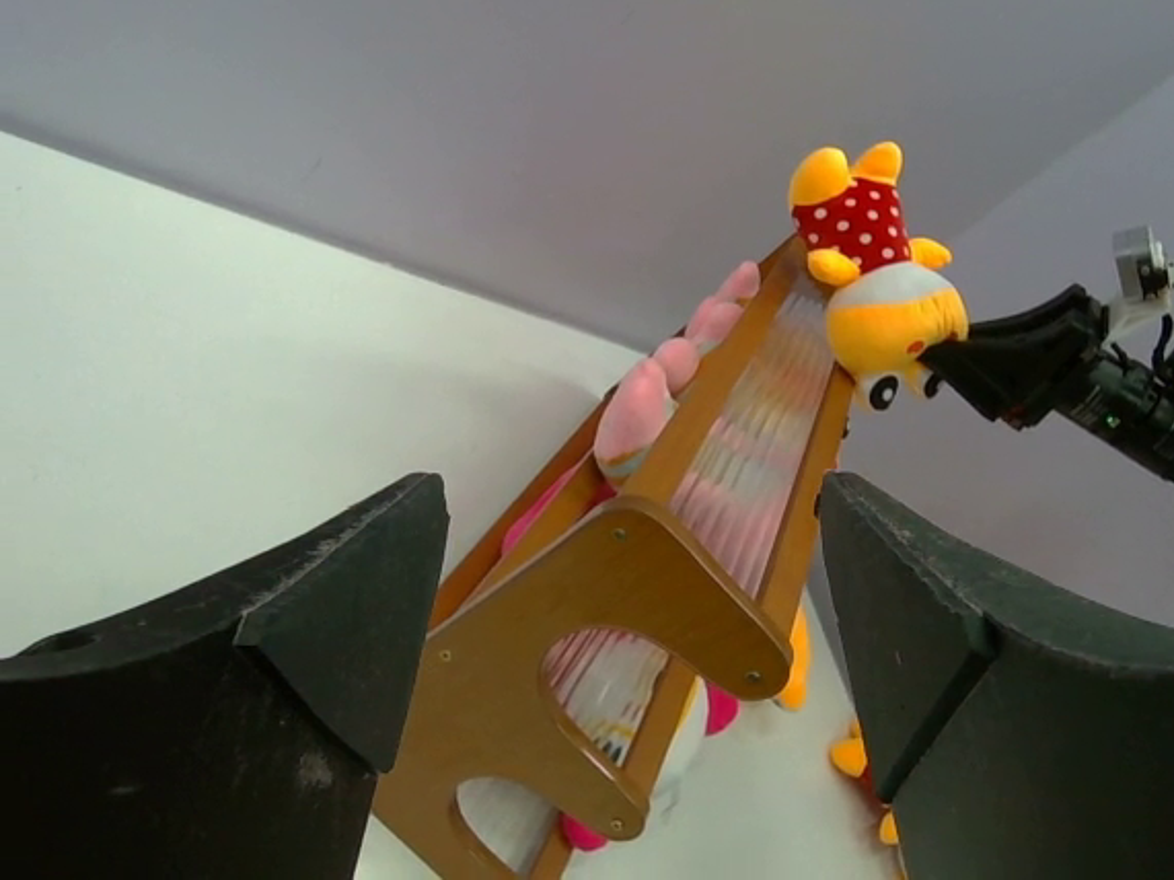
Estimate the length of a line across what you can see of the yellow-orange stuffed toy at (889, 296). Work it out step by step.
Physical size ≈ 19.3 cm
Endpoints: (850, 164), (917, 391)
Size in the image = sqrt((917 - 850)^2 + (391 - 164)^2) = 237 px
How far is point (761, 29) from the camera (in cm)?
68.3
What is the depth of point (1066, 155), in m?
0.924
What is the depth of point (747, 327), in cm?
53.9
